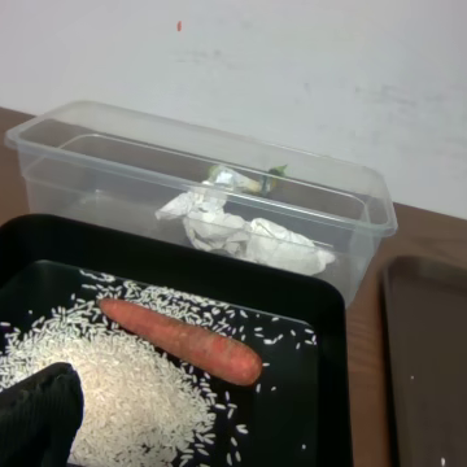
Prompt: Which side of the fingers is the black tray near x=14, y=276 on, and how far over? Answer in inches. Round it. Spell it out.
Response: eight inches to the left

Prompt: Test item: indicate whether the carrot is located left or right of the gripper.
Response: left

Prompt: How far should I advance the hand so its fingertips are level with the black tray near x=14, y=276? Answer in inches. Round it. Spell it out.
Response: eight inches

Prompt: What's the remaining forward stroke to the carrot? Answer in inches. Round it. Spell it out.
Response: six inches

